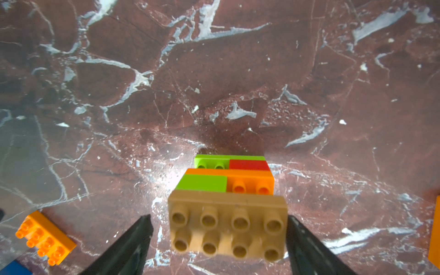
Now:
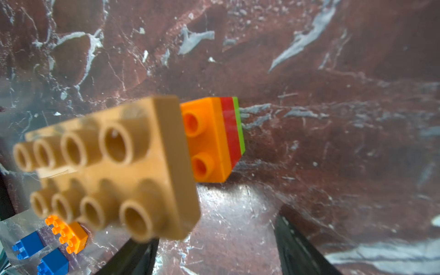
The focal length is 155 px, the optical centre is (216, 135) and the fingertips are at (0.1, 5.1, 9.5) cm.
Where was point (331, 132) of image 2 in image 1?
[309, 186]
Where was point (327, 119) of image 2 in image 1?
[309, 179]
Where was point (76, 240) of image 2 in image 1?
[64, 250]
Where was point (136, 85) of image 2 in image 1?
[180, 127]
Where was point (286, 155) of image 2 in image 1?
[284, 194]
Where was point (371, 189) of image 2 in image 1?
[321, 215]
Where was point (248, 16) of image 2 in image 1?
[280, 113]
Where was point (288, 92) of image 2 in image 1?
[293, 161]
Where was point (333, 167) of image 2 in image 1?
[306, 203]
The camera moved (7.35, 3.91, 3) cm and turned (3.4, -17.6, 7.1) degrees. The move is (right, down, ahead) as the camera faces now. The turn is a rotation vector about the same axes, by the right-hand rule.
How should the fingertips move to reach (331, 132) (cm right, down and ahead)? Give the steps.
Same point in image 1: (309, 186)
Lens distortion: small
With the camera's turn undone = (309, 186) rotated by (-3.4, 17.6, -7.1) degrees = (405, 195)
Disparity in x = 405 - 331 = 74 px
Pixels from centre = 405 - 216 = 189 px
Depth = (focal length * move right - pixels from centre * move ahead) / disparity = (155 * 7.35 - 189 * 3) / 74 = (1139.25 - 567) / 74 = 572.25 / 74 = 7.7 cm
Right of the camera = (x - centre x) * depth / focal length = (331 - 216) * 7.7 / 155 = 5.7 cm
Down from the camera = (y - centre y) * depth / focal length = (132 - 135) * 7.7 / 155 = -0.1 cm
Offset = (right, down, depth) - fingertips = (5.7, -0.1, 7.7) - (0.1, 5.1, 9.5) = (5.6, -5.2, -1.8) cm
Between the fingers? no
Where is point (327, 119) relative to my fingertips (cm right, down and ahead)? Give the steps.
Same point in image 1: (309, 179)
Lens distortion: small
With the camera's turn undone = (309, 179) rotated by (-3.4, 17.6, -7.1) degrees = (403, 185)
Disparity in x = 403 - 327 = 76 px
Pixels from centre = 403 - 216 = 187 px
Depth = (focal length * move right - pixels from centre * move ahead) / disparity = (155 * 7.35 - 187 * 3) / 76 = (1139.25 - 561) / 76 = 578.25 / 76 = 7.6 cm
Right of the camera = (x - centre x) * depth / focal length = (327 - 216) * 7.6 / 155 = 5.4 cm
Down from the camera = (y - centre y) * depth / focal length = (119 - 135) * 7.6 / 155 = -0.8 cm
Offset = (right, down, depth) - fingertips = (5.4, -0.8, 7.6) - (0.1, 5.1, 9.5) = (5.3, -5.9, -1.9) cm
Between the fingers? no
